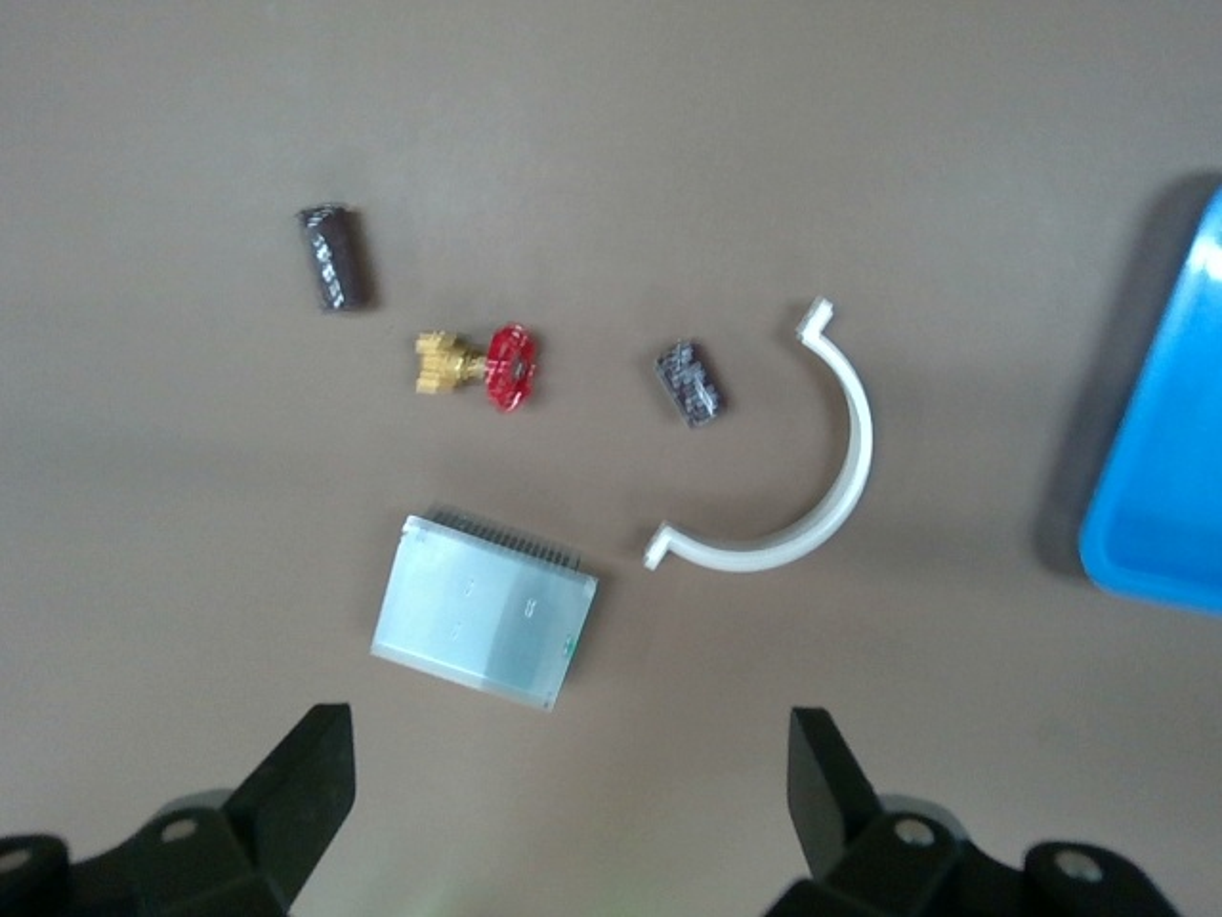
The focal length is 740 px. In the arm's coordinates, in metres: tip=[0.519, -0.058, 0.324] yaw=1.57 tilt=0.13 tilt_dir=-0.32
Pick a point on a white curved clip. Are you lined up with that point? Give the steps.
White curved clip: at (816, 526)
Going straight down, the gripper lands at: (622, 452)
Error right in the image ≈ 0.126 m
Error up in the image ≈ -0.048 m
Image right, in the arm's axes = (cos(yaw), sin(yaw)) = (cos(1.57), sin(1.57)) = (0.001, 1.000)
Image up, in the arm's axes = (-sin(yaw), cos(yaw)) = (-1.000, 0.001)
Move = error right × image right + error up × image up = 0.126 × (0.001, 1.000) + (-0.048) × (-1.000, 0.001) = (0.048, 0.126) m
Goal = tip + move = (0.519, -0.058) + (0.048, 0.126) = (0.567, 0.068) m
Length of the move = √(0.048² + 0.126²) = 0.135 m
Lined up (within 0.02 m)? 0.135 ≥ 0.02, so no
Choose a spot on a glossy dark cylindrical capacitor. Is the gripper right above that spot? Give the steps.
Glossy dark cylindrical capacitor: at (329, 224)
Going straight down, the gripper lands at: (622, 452)
Error right in the image ≈ -0.175 m
Error up in the image ≈ 0.148 m
Image right, in the arm's axes = (cos(yaw), sin(yaw)) = (cos(1.57), sin(1.57)) = (0.001, 1.000)
Image up, in the arm's axes = (-sin(yaw), cos(yaw)) = (-1.000, 0.001)
Move = error right × image right + error up × image up = -0.175 × (0.001, 1.000) + 0.148 × (-1.000, 0.001) = (-0.148, -0.175) m
Goal = tip + move = (0.519, -0.058) + (-0.148, -0.175) = (0.371, -0.233) m
Length of the move = √((-0.148)² + (-0.175)²) = 0.229 m
Lined up (within 0.02 m)? 0.229 ≥ 0.02, so no
